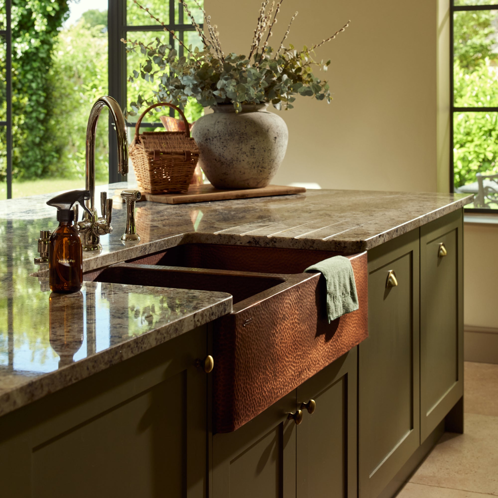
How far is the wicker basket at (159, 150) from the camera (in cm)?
251.4
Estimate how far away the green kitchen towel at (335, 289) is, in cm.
153.7
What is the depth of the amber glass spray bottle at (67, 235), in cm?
116.7
